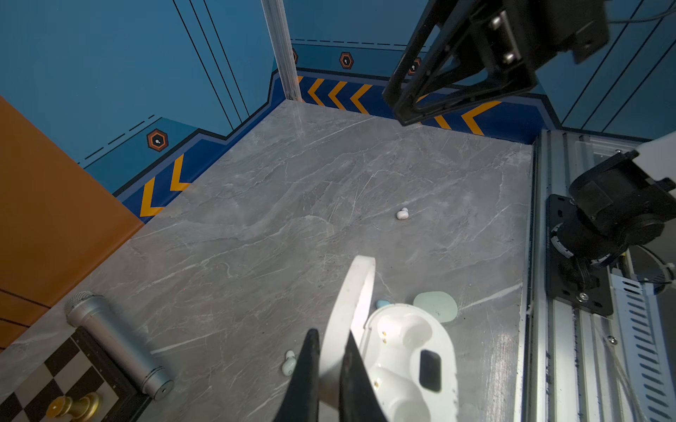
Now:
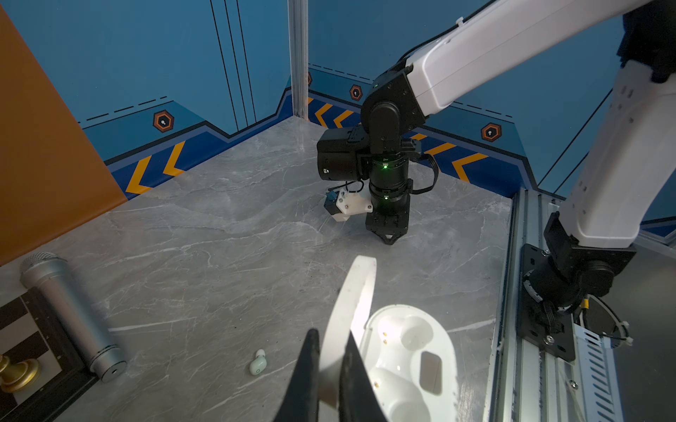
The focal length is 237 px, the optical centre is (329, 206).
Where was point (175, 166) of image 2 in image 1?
[180, 180]
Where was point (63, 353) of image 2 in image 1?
[117, 382]
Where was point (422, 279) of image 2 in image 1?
[440, 253]
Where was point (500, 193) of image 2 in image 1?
[518, 140]
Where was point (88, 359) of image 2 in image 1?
[139, 384]
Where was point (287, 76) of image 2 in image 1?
[272, 59]
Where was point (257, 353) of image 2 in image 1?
[287, 354]
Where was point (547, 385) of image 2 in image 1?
[583, 344]
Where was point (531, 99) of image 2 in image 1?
hidden
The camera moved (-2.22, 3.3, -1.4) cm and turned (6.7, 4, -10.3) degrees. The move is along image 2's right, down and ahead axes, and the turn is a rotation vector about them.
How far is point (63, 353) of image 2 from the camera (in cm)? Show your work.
Same point in image 1: (117, 382)
Lens distortion: small, but non-square pixels can throw off triangulation
Depth ≈ 27.6 cm
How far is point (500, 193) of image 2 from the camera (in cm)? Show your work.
Same point in image 1: (518, 140)
Lens distortion: small
Without the rotation = (518, 140) rotated by (-6.7, -4, 10.3) degrees = (495, 202)
Shift in y = 202 − 193 = 9 px, too small to triangulate
Depth ≈ 65.8 cm
